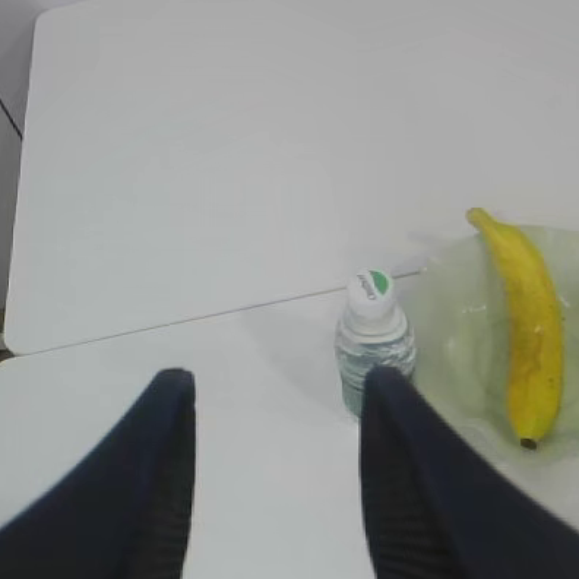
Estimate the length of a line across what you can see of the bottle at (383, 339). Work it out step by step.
Real size ≈ 5.7 cm
Edges: (335, 348), (413, 335)
Apparent size = sqrt((413 - 335)^2 + (348 - 335)^2) = 79 px
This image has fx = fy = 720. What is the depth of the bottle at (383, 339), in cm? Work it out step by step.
Distance = focal length * real size / apparent size = 720 * 5.7 / 79 = 51.9 cm
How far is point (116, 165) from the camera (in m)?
0.862
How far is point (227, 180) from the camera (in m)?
0.817
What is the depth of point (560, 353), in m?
0.587
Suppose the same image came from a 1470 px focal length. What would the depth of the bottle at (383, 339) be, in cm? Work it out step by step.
Distance = focal length * real size / apparent size = 1470 * 5.7 / 79 = 106.1 cm
